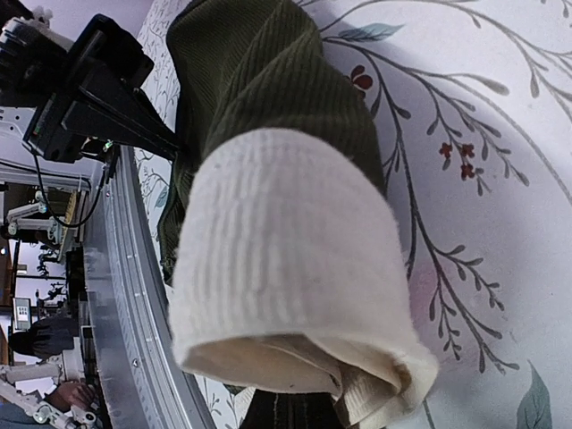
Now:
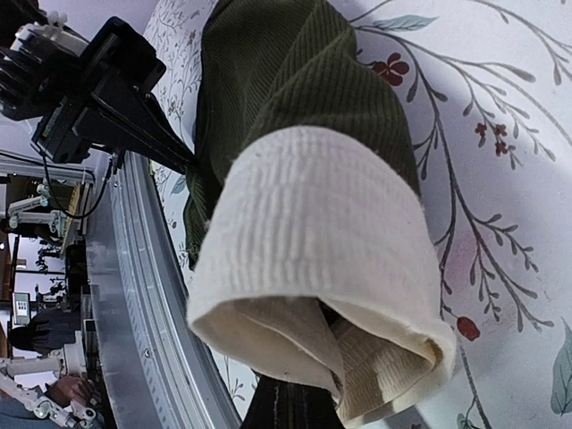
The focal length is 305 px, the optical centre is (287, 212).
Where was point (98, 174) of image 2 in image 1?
[93, 182]
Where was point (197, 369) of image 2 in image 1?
[180, 381]
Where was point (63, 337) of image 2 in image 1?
[63, 342]
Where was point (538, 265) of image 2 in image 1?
[504, 303]
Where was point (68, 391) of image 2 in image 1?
[68, 396]
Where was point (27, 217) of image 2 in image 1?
[26, 224]
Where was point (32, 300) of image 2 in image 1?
[33, 305]
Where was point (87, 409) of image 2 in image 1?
[87, 413]
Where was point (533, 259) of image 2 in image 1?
[498, 296]
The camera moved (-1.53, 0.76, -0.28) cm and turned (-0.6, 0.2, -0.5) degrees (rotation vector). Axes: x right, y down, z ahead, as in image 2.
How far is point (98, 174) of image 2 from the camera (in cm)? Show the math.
Match in image 1: (93, 182)
Lens distortion: too large to triangulate
Depth by eye ~ 66.0 cm
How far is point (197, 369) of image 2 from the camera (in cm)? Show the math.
Match in image 1: (180, 381)
Lens distortion: too large to triangulate
Depth by eye ~ 20.2 cm
